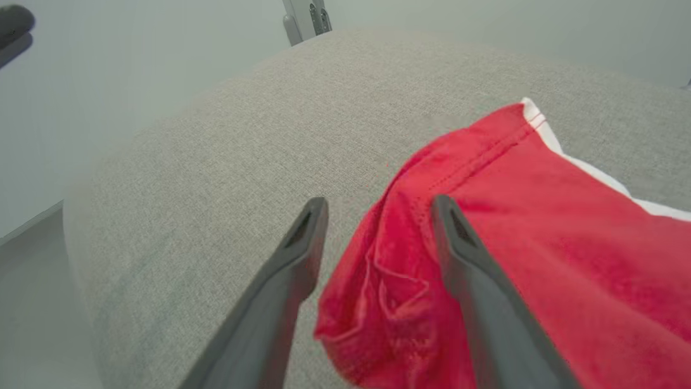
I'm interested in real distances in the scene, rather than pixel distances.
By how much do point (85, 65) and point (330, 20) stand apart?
69.3 centimetres

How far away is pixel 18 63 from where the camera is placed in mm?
646

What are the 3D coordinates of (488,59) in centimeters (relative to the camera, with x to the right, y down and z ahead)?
(16.0, -15.0, 33.2)

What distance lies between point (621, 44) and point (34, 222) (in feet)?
4.280

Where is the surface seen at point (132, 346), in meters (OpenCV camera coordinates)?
(-0.140, 0.100, 0.215)

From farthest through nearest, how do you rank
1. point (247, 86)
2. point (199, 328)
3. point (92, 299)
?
point (247, 86), point (92, 299), point (199, 328)

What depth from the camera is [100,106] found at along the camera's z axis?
0.785 m

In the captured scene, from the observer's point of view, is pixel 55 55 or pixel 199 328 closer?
pixel 199 328

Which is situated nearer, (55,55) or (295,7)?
(55,55)

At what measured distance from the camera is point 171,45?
82.6 cm

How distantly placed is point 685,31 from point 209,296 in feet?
2.274

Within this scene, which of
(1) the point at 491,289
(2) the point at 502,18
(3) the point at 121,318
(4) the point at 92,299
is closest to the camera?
(1) the point at 491,289

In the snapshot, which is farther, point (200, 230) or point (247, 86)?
point (247, 86)

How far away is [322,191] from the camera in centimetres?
24.0

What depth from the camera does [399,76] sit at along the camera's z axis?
0.330m

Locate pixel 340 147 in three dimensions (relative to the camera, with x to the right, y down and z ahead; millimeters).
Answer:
(-4, -41, 268)

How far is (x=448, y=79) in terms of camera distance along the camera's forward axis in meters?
0.308

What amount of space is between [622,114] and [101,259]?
1.461 feet

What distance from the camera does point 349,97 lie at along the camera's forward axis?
32.2 centimetres

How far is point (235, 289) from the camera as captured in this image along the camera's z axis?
0.208m

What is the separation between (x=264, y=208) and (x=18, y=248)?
2.778 feet

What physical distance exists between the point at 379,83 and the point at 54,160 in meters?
0.867

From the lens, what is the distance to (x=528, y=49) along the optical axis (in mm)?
590
